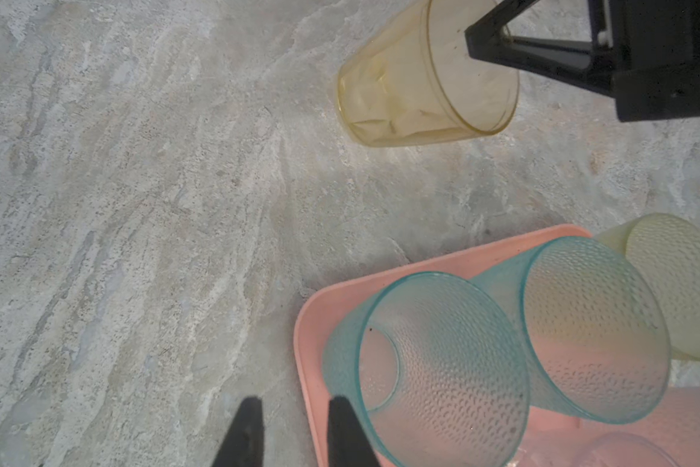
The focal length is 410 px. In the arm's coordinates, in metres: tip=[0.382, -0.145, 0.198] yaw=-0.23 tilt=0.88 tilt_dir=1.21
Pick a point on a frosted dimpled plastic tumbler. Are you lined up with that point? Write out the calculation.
Frosted dimpled plastic tumbler: at (580, 304)
Going straight down, the gripper lands at: (250, 387)
Error right in the picture ~ 0.151 m
Error up in the picture ~ 0.036 m
Picture right, in the arm's axes = (cos(yaw), sin(yaw)) = (cos(-0.23), sin(-0.23)) = (0.974, -0.228)
Picture up, in the arm's axes = (-sin(yaw), cos(yaw)) = (0.228, 0.974)
Move = error right * picture right + error up * picture up = 0.151 * (0.974, -0.228) + 0.036 * (0.228, 0.974) = (0.155, 0.001) m
Target = tip + move = (0.382, -0.145) + (0.155, 0.001) = (0.537, -0.144) m
Distance to move = sqrt(0.155**2 + 0.001**2) = 0.155 m
Lined up (within 0.02 m)? 0.155 >= 0.02, so no
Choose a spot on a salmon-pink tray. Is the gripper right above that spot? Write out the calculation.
Salmon-pink tray: at (327, 307)
Going straight down, the gripper lands at: (250, 387)
Error right in the picture ~ 0.050 m
Error up in the picture ~ 0.047 m
Picture right, in the arm's axes = (cos(yaw), sin(yaw)) = (cos(-0.23), sin(-0.23)) = (0.974, -0.228)
Picture up, in the arm's axes = (-sin(yaw), cos(yaw)) = (0.228, 0.974)
Move = error right * picture right + error up * picture up = 0.050 * (0.974, -0.228) + 0.047 * (0.228, 0.974) = (0.059, 0.034) m
Target = tip + move = (0.382, -0.145) + (0.059, 0.034) = (0.441, -0.111) m
Distance to move = sqrt(0.059**2 + 0.034**2) = 0.068 m
Lined up (within 0.02 m)? 0.068 >= 0.02, so no
